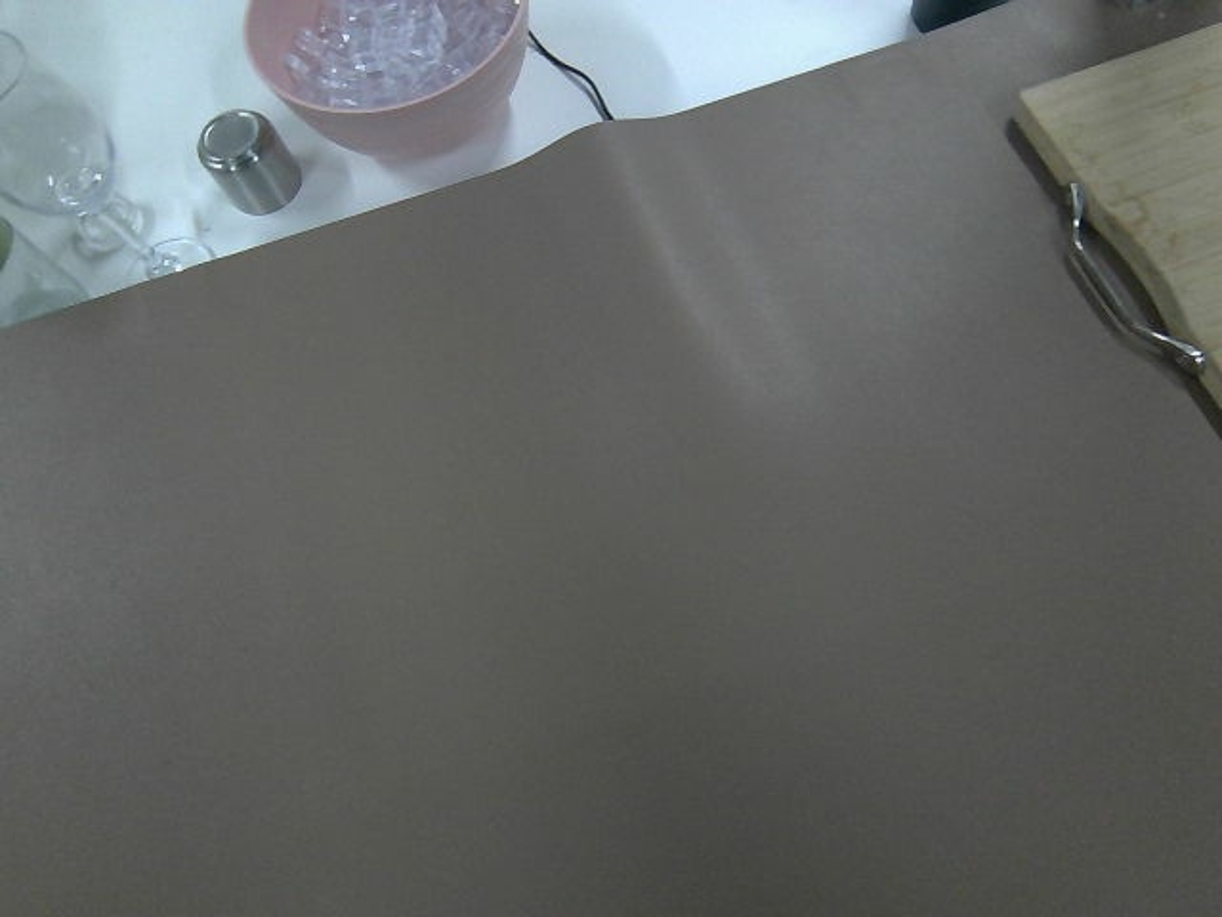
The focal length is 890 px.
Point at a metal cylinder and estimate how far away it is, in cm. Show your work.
Pixel: (243, 153)
Edges: (220, 184), (278, 138)
Span in pixels = √((278 - 220)² + (184 - 138)²) = 74 px
Actual span ≈ 5.3 cm
Distance = focal length × actual span / span in pixels = 890 × 5.3 / 74 = 63.7 cm
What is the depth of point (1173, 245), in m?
0.437
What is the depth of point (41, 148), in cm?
50.8
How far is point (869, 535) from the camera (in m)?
0.417
